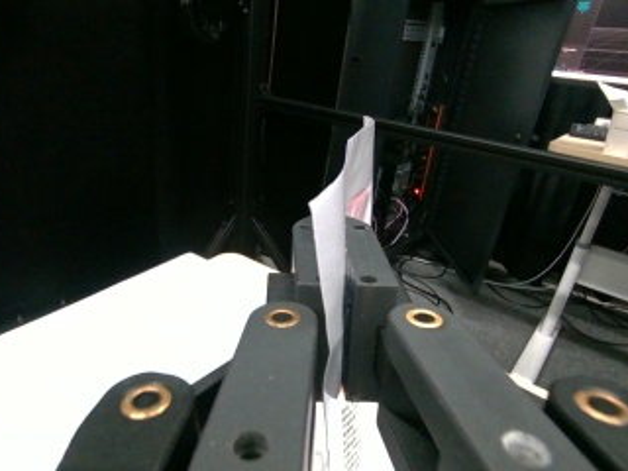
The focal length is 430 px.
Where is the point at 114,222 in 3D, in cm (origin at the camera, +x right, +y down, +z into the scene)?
(-56.3, -3.6, 117.1)

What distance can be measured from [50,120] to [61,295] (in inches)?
18.13

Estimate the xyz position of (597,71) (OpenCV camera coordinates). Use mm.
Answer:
(820, -476, 1274)

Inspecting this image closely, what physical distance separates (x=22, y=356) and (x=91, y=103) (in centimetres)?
82.7

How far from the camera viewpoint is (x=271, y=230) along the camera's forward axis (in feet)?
5.412

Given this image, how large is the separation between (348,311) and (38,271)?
1187 mm

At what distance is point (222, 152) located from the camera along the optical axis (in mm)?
1421

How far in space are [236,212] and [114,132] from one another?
0.521m

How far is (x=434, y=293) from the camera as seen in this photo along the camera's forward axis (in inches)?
72.58

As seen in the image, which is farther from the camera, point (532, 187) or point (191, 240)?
point (532, 187)

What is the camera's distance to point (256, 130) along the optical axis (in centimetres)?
141.8

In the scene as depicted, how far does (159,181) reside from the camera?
1.255 metres

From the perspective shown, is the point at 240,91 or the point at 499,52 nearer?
the point at 240,91

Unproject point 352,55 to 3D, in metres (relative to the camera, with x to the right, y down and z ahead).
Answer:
(0.116, -0.552, 1.313)

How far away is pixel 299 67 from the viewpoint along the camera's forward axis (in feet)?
4.487

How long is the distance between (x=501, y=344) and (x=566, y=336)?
0.291 metres

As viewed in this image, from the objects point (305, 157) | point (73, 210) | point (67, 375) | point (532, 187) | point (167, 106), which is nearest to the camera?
point (67, 375)

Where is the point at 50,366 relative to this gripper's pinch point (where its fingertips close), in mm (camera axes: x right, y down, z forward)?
(-244, 111, 261)

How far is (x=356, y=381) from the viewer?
0.274 ft

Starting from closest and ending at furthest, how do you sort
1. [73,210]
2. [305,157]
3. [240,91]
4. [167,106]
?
[73,210]
[167,106]
[240,91]
[305,157]

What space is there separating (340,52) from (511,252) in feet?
3.908

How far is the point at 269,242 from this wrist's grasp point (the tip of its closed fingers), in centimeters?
144.7

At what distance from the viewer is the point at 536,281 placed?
1874mm

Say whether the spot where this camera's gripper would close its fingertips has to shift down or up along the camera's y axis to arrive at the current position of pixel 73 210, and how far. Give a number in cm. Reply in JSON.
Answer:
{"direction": "up", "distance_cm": 7.2}

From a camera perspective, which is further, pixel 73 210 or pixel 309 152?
pixel 309 152

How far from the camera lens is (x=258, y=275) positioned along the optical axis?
0.541 meters

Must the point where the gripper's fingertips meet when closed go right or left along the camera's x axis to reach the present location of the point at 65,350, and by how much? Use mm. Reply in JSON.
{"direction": "left", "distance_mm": 241}
